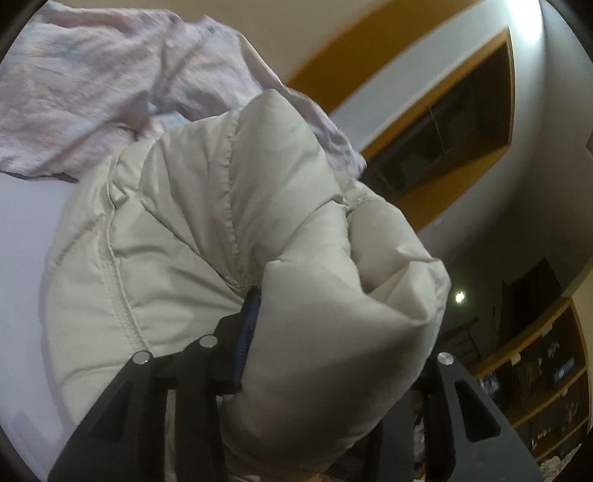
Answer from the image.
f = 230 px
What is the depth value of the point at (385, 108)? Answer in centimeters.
About 56.1 cm

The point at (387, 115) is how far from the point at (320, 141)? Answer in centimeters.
About 25.3 cm

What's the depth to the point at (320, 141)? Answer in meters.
About 0.540 m

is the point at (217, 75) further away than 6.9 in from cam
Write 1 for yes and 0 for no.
1

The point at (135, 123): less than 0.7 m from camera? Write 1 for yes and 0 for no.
1

